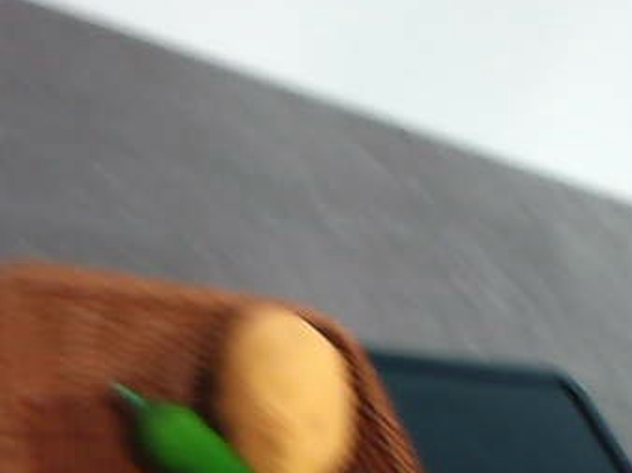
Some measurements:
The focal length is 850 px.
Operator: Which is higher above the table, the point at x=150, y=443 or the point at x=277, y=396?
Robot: The point at x=277, y=396
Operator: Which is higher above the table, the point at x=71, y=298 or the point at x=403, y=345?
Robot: The point at x=71, y=298
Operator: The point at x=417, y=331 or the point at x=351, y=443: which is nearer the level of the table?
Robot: The point at x=417, y=331
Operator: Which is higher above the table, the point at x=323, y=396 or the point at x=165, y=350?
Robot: The point at x=323, y=396
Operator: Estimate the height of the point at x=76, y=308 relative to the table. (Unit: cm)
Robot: About 5.0cm
